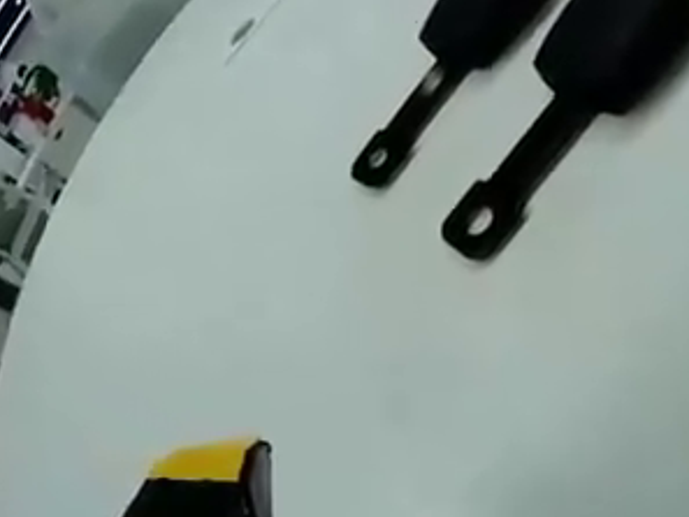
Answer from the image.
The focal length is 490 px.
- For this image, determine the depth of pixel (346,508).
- 19.2 centimetres
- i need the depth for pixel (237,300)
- 29.8 centimetres
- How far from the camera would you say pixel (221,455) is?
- 10.3 centimetres
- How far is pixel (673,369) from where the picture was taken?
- 12.6 centimetres
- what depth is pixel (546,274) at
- 17.1 centimetres
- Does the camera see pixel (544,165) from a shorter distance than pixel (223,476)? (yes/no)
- no
